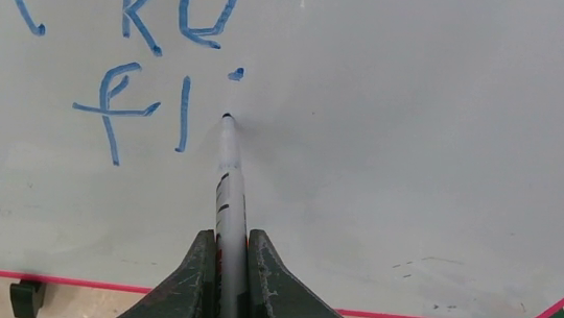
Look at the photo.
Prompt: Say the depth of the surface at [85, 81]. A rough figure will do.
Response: 0.17 meters.

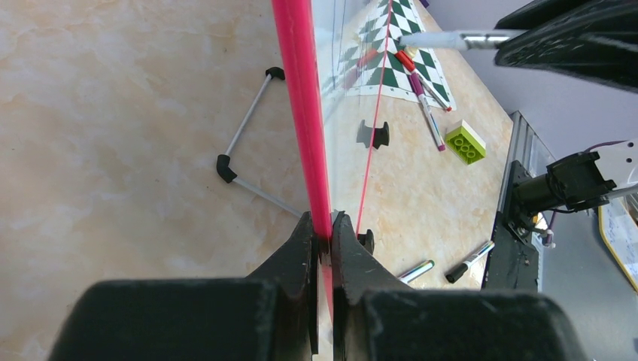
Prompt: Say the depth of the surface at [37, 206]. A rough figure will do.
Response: 0.20 meters.

